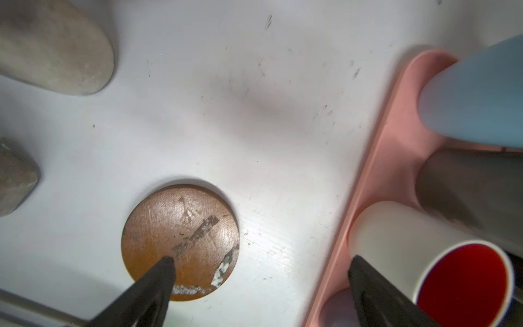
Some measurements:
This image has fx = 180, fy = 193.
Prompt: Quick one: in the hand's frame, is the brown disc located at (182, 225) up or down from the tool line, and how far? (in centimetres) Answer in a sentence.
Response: The gripper should go 4.5 centimetres down.

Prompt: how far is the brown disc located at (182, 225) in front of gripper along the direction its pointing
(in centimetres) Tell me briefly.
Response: Roughly 7.2 centimetres ahead of the tips.

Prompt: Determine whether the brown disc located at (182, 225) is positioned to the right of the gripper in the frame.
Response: nope

